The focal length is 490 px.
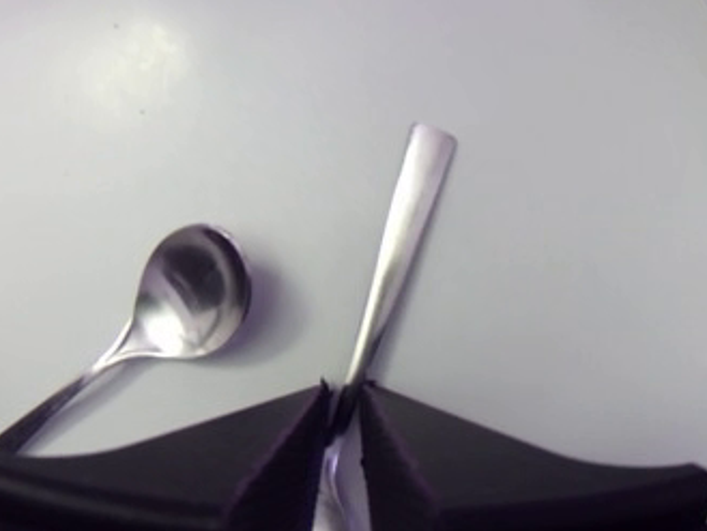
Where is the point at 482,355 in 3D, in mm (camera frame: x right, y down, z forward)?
(31, 22, 113)

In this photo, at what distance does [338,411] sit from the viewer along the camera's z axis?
0.374ft

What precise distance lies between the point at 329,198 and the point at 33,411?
106 millimetres

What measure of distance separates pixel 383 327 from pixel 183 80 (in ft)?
0.268

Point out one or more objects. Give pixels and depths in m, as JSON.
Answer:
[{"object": "slim polished steel spoon", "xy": [398, 231], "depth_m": 0.114}, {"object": "white table", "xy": [587, 177], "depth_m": 0.112}]

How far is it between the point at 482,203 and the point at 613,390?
6.0 cm

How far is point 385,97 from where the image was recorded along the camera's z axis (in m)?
0.114

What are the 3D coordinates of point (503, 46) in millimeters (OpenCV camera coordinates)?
(39, -57, 113)

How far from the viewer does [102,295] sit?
117mm

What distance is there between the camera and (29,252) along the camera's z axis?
0.388ft

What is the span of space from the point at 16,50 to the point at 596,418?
0.671 feet

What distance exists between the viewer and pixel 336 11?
115 millimetres

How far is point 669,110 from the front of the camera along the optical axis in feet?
0.363

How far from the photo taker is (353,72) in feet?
0.375

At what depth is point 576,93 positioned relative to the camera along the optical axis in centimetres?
11.2
